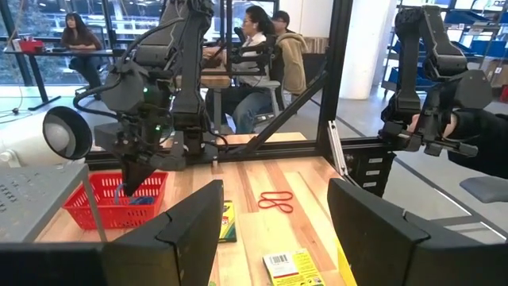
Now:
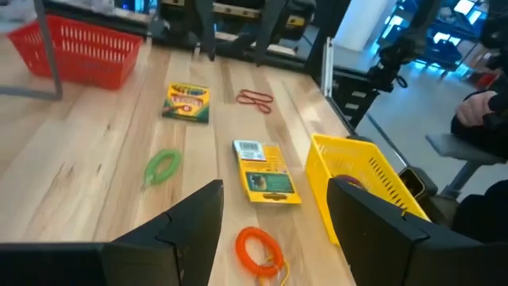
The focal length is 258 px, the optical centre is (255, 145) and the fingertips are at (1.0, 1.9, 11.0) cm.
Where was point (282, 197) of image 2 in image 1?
out of view
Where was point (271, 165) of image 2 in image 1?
[304, 277]
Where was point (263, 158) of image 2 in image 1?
[295, 270]
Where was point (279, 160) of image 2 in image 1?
[310, 269]
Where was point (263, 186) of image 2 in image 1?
out of view
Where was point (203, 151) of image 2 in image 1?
[237, 276]
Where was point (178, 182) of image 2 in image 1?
out of view
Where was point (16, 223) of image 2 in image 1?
out of view
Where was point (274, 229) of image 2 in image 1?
out of view
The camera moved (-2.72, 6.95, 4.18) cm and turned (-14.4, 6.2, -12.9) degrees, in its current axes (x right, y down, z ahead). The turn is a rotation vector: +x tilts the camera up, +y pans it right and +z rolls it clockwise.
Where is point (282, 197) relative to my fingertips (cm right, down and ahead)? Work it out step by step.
Same point in image 1: out of view, so can't triangulate
Depth ≈ 32.2 cm
Right of the camera = (x - centre x) × depth / focal length = (282 - 255) × 32.2 / 258 = 3.4 cm
Down from the camera = (y - centre y) × depth / focal length = (197 - 145) × 32.2 / 258 = 6.5 cm
From the fingertips = (right, down, depth) - fingertips = (3.4, 6.5, 32.2) - (1.0, 1.9, 11.0) = (2.4, 4.6, 21.2) cm
Between the fingers? no
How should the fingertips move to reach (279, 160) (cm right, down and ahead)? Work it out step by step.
Same point in image 1: (310, 269)
Lens distortion: small
Corrected for the turn = (310, 269) rotated by (14.4, -6.2, 12.9) degrees = (259, 201)
Parallax in y = 201 - 160 = 41 px
Pixels from centre = 201 - 145 = 56 px
Depth = (focal length × move down - pixels from centre × move ahead) / parallax = (258 × 6.95 - 56 × 4.18) / 41 = (1793.1 - 234.08) / 41 = 1559.02 / 41 = 38.0 cm
Right of the camera ≈ 3.4 cm
Down from the camera ≈ 2.3 cm
From the fingertips = (right, down, depth) - fingertips = (3.4, 2.3, 38.0) - (1.0, 1.9, 11.0) = (2.4, 0.4, 27.0) cm
Between the fingers? no
